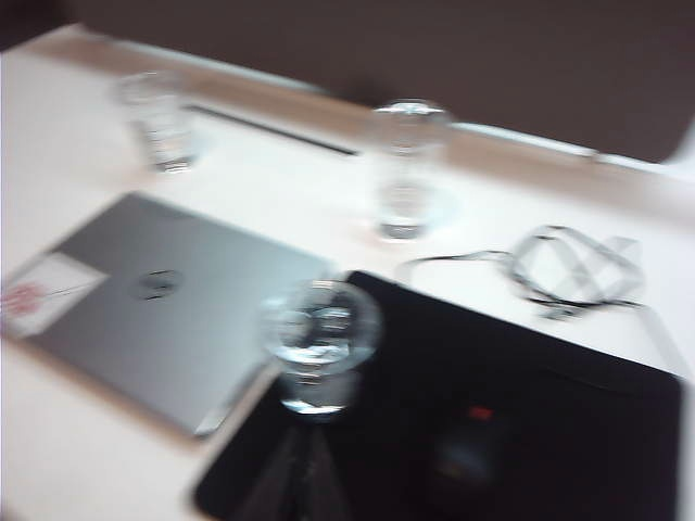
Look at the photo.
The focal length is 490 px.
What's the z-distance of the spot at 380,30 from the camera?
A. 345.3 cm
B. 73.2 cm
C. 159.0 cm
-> B. 73.2 cm
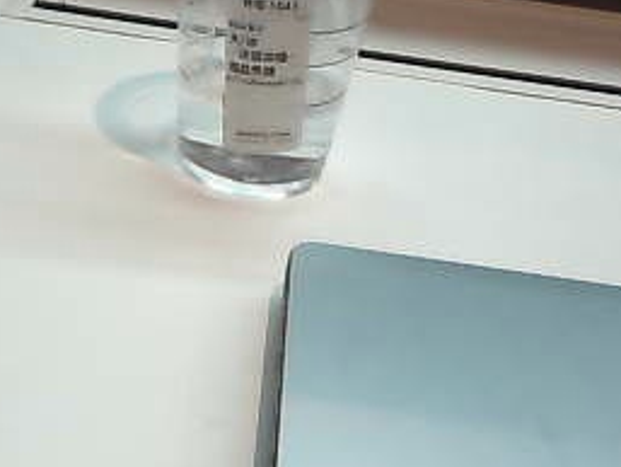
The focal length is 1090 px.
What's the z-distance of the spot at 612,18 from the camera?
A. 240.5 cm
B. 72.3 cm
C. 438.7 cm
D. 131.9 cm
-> B. 72.3 cm
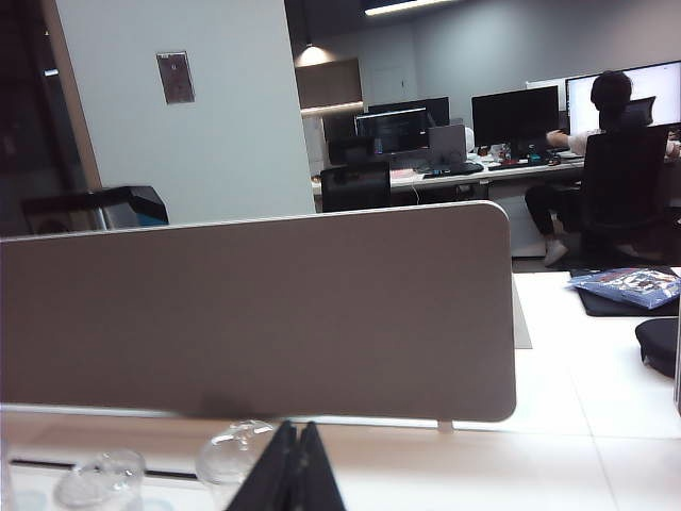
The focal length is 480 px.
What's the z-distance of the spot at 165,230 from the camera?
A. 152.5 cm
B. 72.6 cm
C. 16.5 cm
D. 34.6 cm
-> B. 72.6 cm
